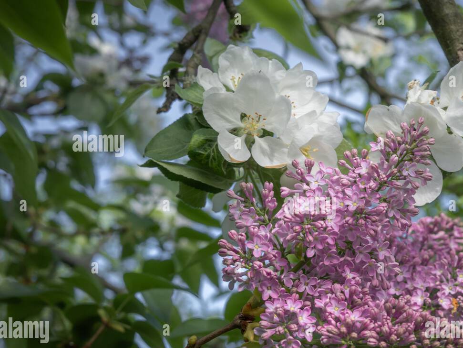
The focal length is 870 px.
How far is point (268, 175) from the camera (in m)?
0.443
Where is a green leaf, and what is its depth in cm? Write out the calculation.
Location: (191, 175)
Edge pixels: (142, 163), (229, 187)
Apparent size = sqrt((229 - 142)**2 + (187 - 163)**2) = 90 px
True size ~ 4.5 cm
Distance from the camera = focal length * true size / apparent size = 870 * 4.5 / 90 = 43.5 cm
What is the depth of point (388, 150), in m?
0.408
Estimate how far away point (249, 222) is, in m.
0.407
